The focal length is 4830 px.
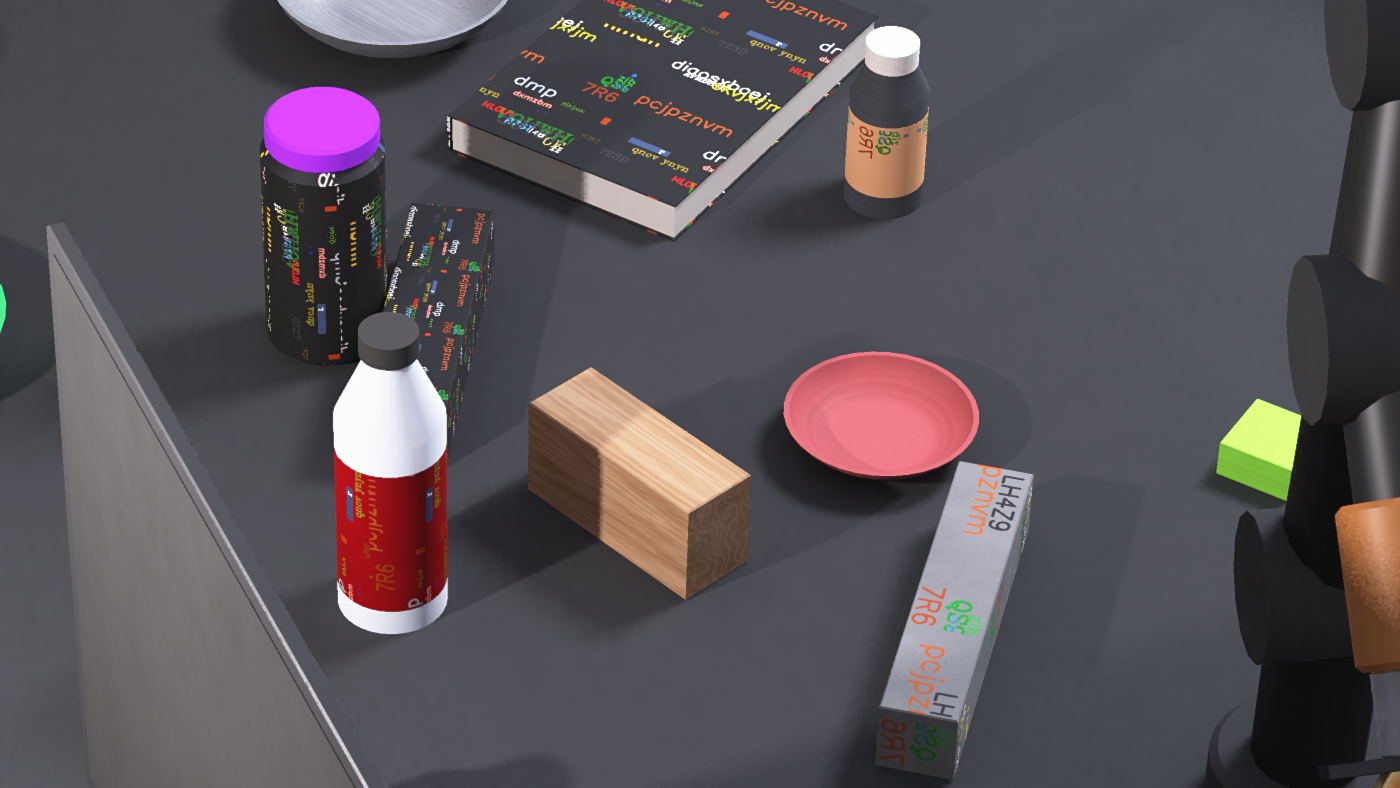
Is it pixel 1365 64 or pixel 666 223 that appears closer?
pixel 1365 64

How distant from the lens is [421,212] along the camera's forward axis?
2659 mm

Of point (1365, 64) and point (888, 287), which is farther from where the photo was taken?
point (888, 287)

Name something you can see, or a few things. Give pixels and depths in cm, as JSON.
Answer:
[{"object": "bottle", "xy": [887, 127], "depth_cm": 269.1}]

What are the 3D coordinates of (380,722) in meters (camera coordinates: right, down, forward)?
(-0.159, 0.163, 2.399)

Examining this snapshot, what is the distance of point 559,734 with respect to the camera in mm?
2396

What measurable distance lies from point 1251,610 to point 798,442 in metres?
0.347

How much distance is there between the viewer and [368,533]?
240.9cm

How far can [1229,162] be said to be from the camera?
9.130 feet

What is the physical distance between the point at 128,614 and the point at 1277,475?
75.0 centimetres

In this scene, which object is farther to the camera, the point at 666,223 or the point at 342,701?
the point at 666,223

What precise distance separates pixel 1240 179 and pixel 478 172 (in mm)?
436

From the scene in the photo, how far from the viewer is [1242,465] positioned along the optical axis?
255.3 cm

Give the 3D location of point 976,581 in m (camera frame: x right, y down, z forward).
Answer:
(0.139, 0.094, 2.433)

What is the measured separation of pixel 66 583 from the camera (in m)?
2.472

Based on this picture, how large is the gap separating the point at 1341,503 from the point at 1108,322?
1.545 ft

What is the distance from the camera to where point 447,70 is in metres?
2.831

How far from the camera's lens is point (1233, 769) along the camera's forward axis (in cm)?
233.9
